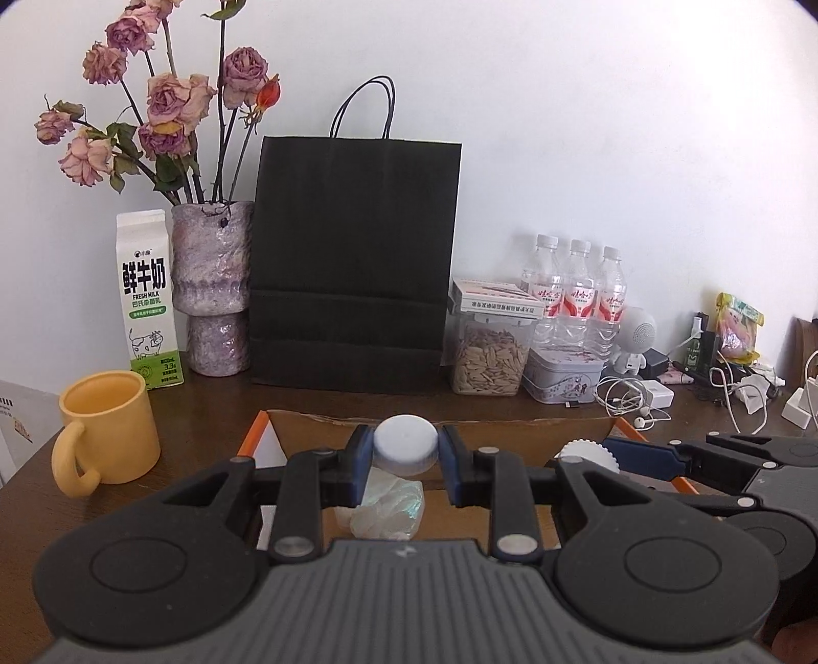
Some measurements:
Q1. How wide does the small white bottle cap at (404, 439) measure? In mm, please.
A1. 22mm.

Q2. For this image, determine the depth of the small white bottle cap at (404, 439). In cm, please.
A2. 13.0cm.

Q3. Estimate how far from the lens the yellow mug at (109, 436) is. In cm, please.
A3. 24.7cm.

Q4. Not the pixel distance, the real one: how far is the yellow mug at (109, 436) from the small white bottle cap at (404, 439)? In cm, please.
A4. 28.4cm.

